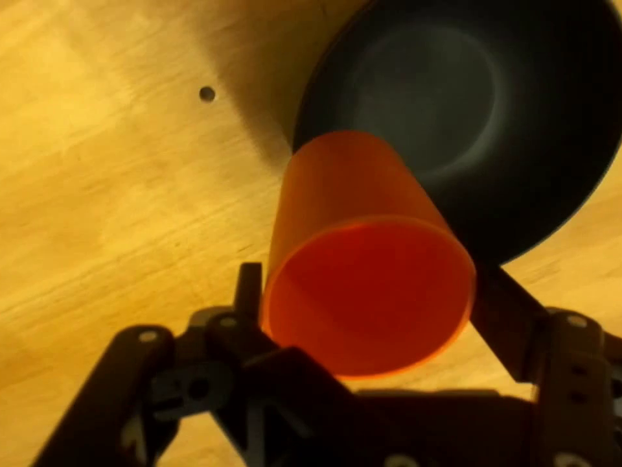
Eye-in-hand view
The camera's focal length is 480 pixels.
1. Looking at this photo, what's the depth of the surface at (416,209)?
0.143 m
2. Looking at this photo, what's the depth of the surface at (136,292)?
0.348 m
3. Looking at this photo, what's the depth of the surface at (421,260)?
0.184 m
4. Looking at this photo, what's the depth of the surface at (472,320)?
0.168 m
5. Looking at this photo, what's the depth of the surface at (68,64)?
0.261 m
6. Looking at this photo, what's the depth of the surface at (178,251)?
0.334 m
